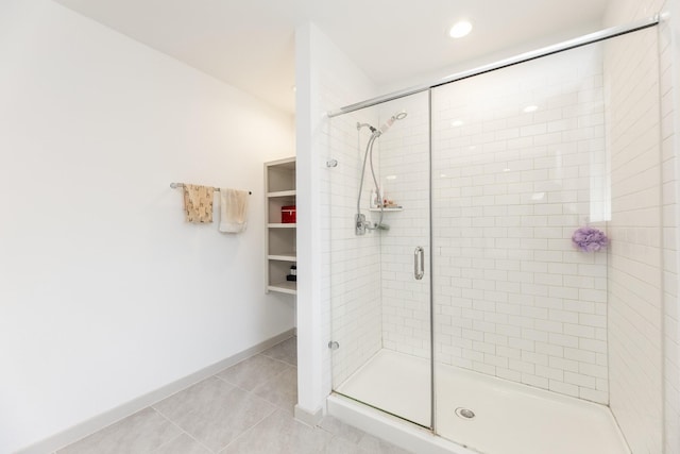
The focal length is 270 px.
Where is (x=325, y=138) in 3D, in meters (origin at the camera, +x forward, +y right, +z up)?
(1.87, -0.10, 0.60)

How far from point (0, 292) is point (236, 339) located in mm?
1549

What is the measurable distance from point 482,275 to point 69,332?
2.76 m

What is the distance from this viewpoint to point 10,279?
55.4 inches

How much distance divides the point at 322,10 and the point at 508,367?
2763 millimetres

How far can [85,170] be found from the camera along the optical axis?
5.46 feet

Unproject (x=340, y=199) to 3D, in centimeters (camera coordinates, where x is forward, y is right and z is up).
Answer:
(199, 0, 20)

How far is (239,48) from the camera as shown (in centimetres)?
199

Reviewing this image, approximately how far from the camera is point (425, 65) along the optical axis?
7.48ft

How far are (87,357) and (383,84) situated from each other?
9.96 ft

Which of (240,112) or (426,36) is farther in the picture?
(240,112)

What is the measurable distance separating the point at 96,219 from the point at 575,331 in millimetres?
3203

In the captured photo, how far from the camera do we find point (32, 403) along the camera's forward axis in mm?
1459

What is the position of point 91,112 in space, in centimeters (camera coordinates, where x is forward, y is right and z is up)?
(169, -154, 71)

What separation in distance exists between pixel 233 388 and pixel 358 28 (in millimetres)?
2761

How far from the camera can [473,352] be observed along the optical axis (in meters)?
2.19

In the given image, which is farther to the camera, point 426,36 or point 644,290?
point 426,36

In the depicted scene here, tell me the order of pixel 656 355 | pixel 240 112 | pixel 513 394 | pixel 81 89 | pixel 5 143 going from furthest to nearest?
1. pixel 240 112
2. pixel 513 394
3. pixel 81 89
4. pixel 5 143
5. pixel 656 355

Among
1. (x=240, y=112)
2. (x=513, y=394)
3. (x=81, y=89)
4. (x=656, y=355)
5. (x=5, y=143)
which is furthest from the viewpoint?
(x=240, y=112)

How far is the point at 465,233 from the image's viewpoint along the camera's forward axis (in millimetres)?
2186

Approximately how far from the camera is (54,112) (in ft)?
5.09

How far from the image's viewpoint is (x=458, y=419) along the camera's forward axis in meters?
1.70

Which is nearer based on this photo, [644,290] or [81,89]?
[644,290]
